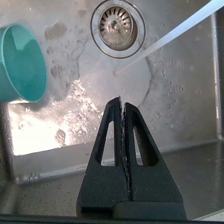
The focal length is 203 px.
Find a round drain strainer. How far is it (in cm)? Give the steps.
Pixel: (117, 28)
Endpoints: (91, 29), (144, 29)
Size in the image = 144 - 91 = 53 px
Physical size ≈ 9.4 cm
Distance = focal length × physical size / size in the image = 203 × 9.4 / 53 = 36.0 cm
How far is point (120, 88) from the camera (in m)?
0.35
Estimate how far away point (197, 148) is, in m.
0.38
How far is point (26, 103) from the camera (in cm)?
31.1
